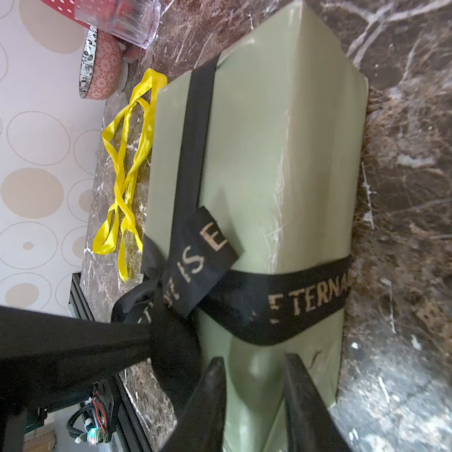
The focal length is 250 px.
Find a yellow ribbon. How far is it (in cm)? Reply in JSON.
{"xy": [154, 80], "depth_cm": 31.9}
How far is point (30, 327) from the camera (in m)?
0.095
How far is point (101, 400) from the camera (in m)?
0.376
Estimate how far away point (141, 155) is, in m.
0.348
